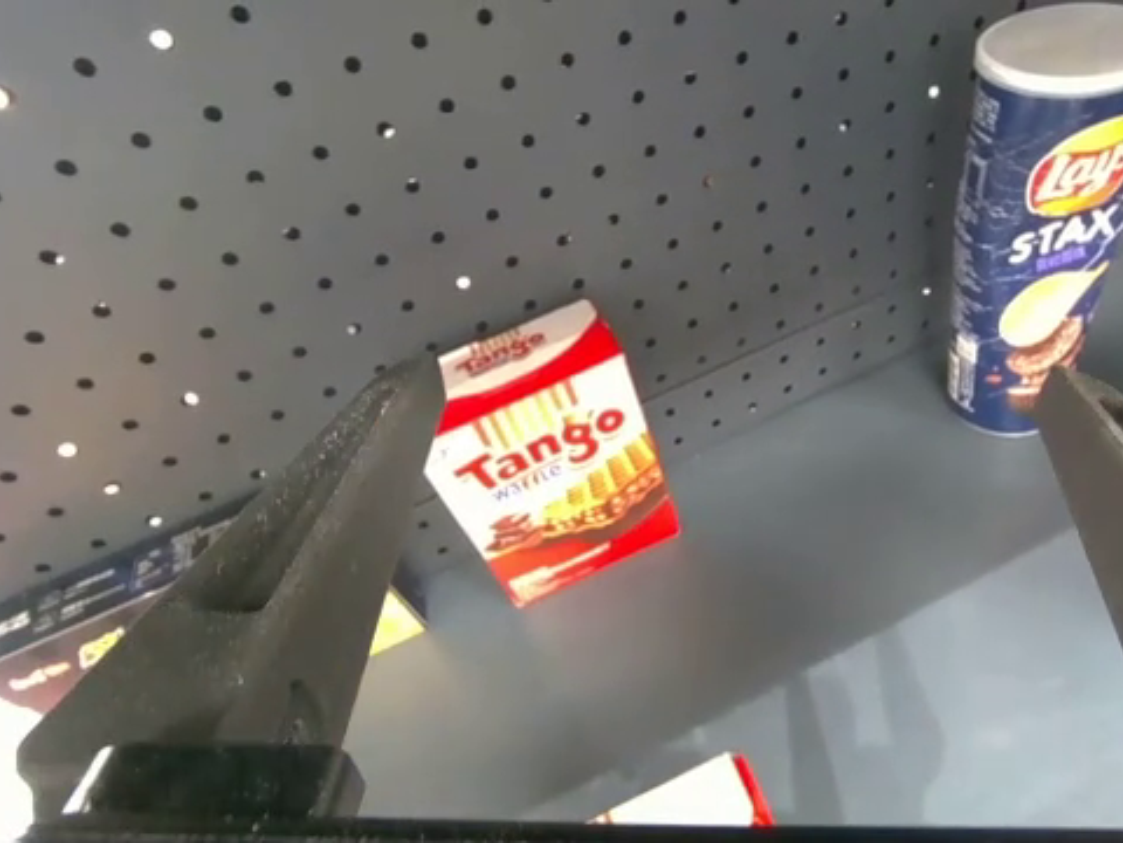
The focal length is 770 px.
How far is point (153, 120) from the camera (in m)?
0.258
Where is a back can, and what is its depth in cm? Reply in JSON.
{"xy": [1053, 223], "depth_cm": 34.7}
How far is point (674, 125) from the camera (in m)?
0.341
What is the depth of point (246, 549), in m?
0.081
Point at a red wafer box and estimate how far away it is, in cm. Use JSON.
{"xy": [555, 450], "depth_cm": 35.6}
